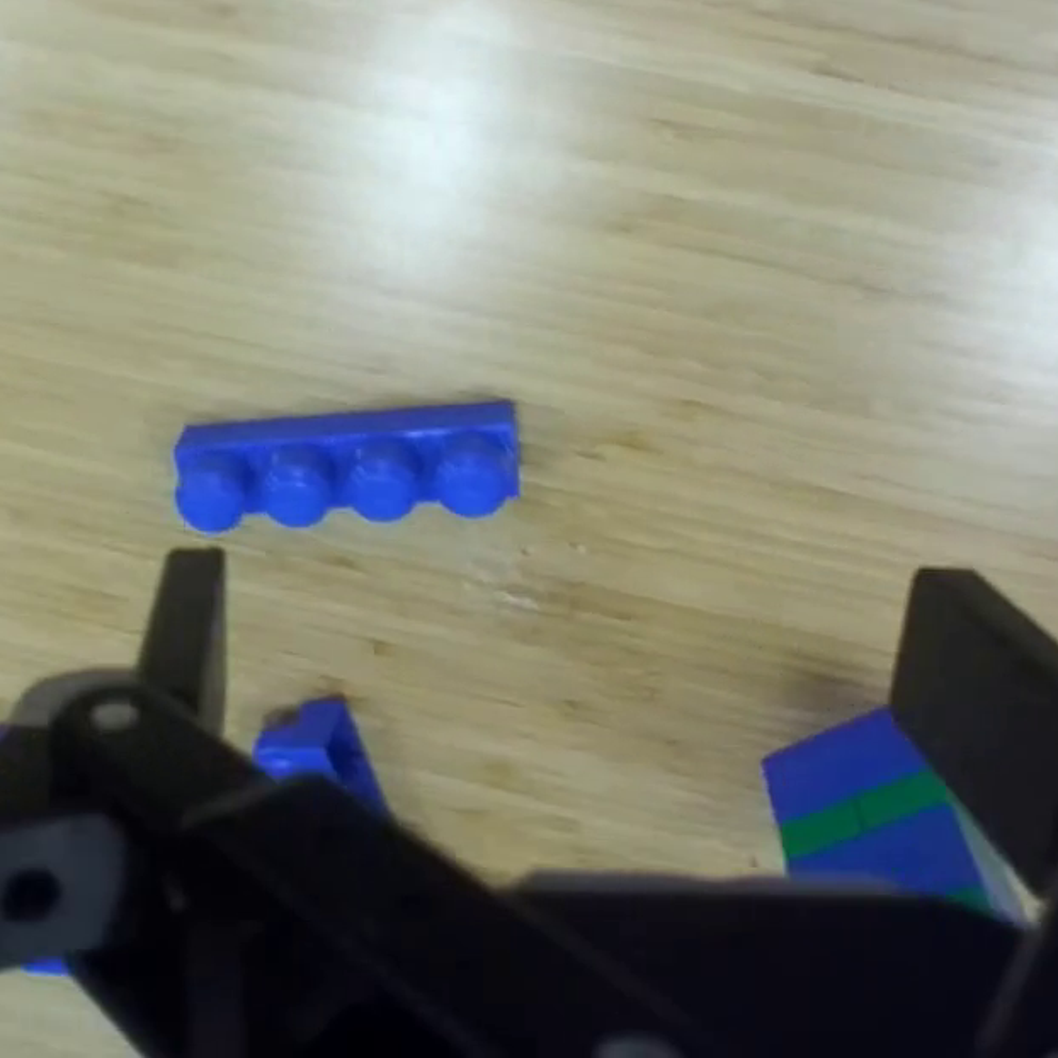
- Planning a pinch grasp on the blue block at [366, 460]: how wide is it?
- 3.5 cm
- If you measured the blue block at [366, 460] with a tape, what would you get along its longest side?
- 12.2 cm
